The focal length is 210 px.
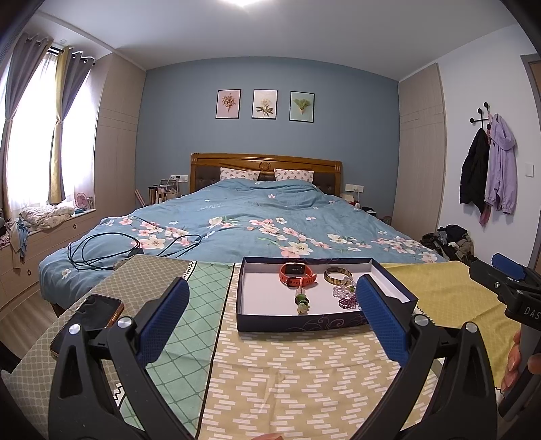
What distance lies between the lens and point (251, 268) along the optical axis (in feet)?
1.392

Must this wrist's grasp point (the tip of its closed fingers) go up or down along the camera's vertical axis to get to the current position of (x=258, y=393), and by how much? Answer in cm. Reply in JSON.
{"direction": "down", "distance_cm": 14.5}

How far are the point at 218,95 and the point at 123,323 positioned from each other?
9.048ft

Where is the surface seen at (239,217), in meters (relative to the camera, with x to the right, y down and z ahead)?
(-0.160, -0.006, 1.010)

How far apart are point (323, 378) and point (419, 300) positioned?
27.2cm

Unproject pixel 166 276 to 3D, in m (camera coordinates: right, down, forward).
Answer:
(-0.210, 0.114, 0.366)

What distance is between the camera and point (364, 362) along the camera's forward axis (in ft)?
0.644

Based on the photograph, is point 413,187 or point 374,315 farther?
point 413,187

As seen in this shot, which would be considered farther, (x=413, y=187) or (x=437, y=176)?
(x=413, y=187)

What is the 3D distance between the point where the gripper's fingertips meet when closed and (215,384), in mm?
155

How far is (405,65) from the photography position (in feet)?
5.376

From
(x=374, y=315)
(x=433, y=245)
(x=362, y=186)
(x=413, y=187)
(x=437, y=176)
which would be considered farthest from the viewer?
(x=362, y=186)

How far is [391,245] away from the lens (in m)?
0.880

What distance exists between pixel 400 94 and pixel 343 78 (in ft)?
2.888

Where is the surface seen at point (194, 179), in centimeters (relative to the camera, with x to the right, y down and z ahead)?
(-94.2, -47.0, 236.2)

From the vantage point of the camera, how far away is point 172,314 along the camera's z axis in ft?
0.268

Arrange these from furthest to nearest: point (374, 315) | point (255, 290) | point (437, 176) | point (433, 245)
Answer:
point (437, 176), point (433, 245), point (255, 290), point (374, 315)

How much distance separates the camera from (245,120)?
2313 millimetres

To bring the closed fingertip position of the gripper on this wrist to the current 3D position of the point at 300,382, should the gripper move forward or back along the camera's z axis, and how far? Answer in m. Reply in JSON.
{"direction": "forward", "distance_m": 0.044}

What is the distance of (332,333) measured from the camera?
0.843ft

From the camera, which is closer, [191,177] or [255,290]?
[255,290]

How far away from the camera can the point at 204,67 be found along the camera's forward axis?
83.67 inches

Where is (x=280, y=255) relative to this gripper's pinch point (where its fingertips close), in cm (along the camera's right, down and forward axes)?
(2.6, 8.0, 51.8)

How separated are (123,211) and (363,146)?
3.250 metres

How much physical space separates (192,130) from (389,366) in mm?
2761

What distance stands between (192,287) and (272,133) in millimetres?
2312

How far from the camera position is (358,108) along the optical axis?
7.413 ft
